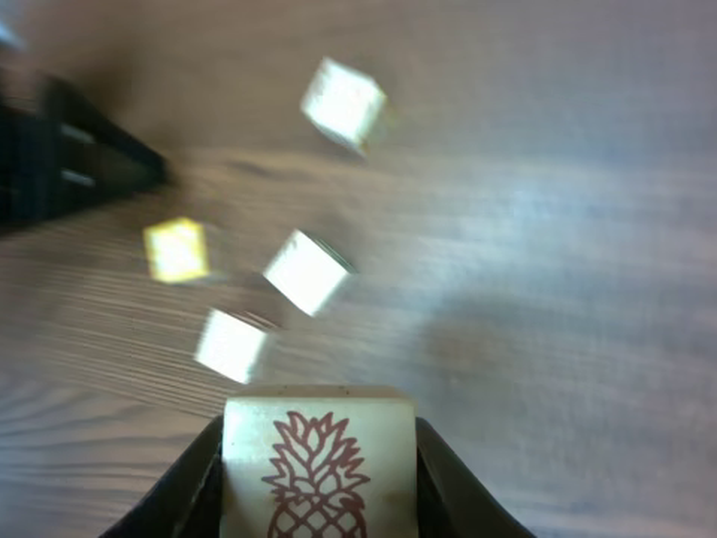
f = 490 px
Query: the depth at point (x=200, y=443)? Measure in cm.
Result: 7.9 cm
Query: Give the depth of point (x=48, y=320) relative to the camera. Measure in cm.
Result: 31.9 cm
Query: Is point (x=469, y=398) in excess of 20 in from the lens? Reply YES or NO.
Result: NO
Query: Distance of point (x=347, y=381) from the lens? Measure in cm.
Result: 26.7 cm
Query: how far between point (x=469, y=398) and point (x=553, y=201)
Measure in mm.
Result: 107 mm
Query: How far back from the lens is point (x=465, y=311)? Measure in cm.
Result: 25.4 cm
